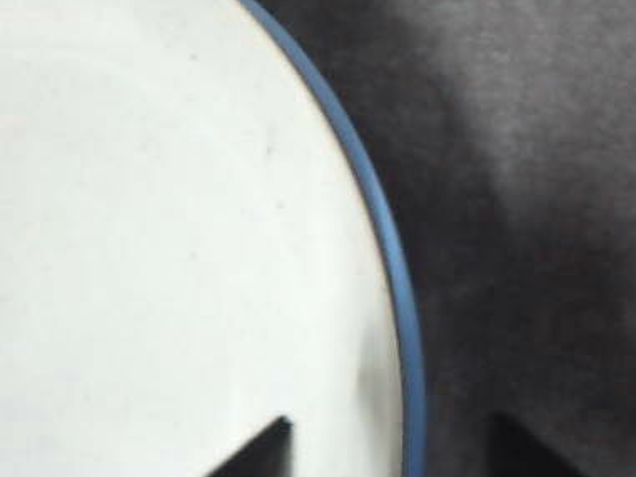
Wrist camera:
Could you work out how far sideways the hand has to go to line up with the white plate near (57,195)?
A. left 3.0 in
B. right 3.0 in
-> A.
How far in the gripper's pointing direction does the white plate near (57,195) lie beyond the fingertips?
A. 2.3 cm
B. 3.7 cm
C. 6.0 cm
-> C.
